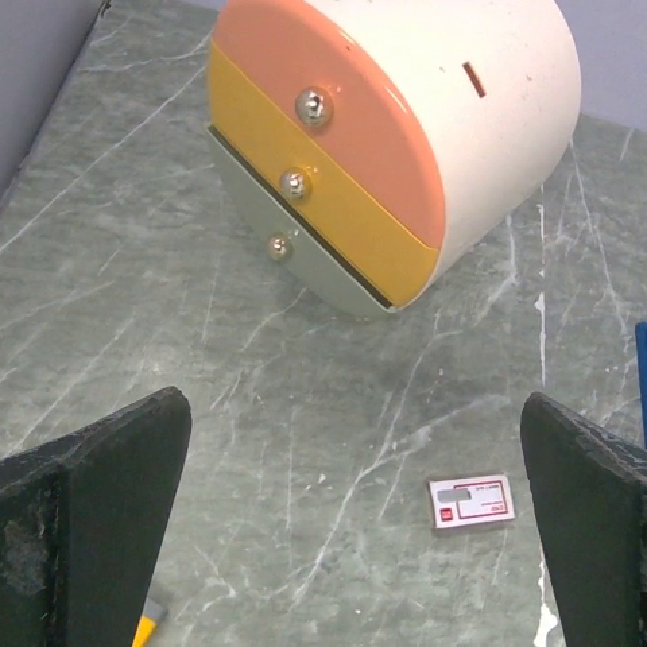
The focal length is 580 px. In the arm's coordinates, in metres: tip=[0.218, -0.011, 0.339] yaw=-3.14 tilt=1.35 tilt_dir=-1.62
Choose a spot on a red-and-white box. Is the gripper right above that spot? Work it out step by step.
Red-and-white box: at (472, 502)
Going straight down, the gripper lands at: (267, 535)
Error right in the picture ≈ 0.161 m
Error up in the picture ≈ 0.030 m
Picture right, in the arm's axes = (cos(yaw), sin(yaw)) = (cos(-3.14), sin(-3.14)) = (-1.000, -0.002)
Picture up, in the arm's axes = (-sin(yaw), cos(yaw)) = (0.002, -1.000)
Move = error right × picture right + error up × picture up = 0.161 × (-1.000, -0.002) + 0.030 × (0.002, -1.000) = (-0.161, -0.030) m
New position = tip + move = (0.218, -0.011) + (-0.161, -0.030) = (0.057, -0.041) m
Distance to move = √((-0.161)² + (-0.030)²) = 0.164 m
Lined up (within 0.02 m)? 0.164 ≥ 0.02, so no
